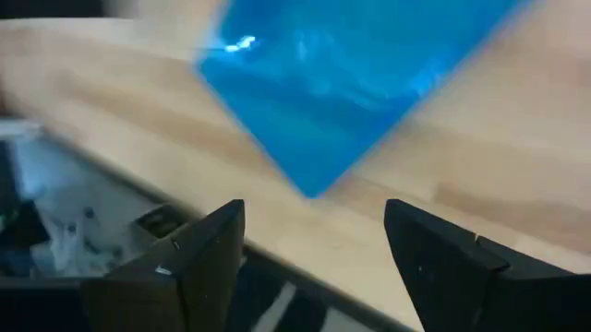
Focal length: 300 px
1. In this picture, how far from the camera is the case? Measure in millimeters.
The depth is 183 millimetres.
2. Need the vertical delta between the gripper's pointing axis and the case in tool coordinates. Measure in millimeters.
I'd say 38 millimetres up.
3. Could you work out how far sideways the hand needs to shift to line up with the case? Measure in millimeters.
It comes to 24 millimetres right.
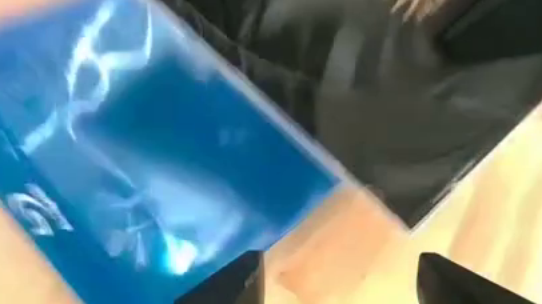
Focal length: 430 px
4. In this picture, how far from the camera is the blue case at <128, 180>? Measure in millimeters.
The depth is 206 millimetres.
5. Could you work out how far sideways the hand needs to shift to line up with the blue case at <128, 180>? Measure in millimeters.
It comes to 95 millimetres left.
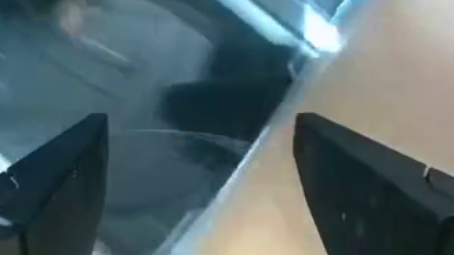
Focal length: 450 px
6. In this picture, how far from the camera is the case at <130, 35>? Measure in millimeters.
The depth is 135 millimetres.
7. Could you work out how far sideways the hand needs to shift to line up with the case at <130, 35>? Measure in millimeters.
It comes to 22 millimetres left.
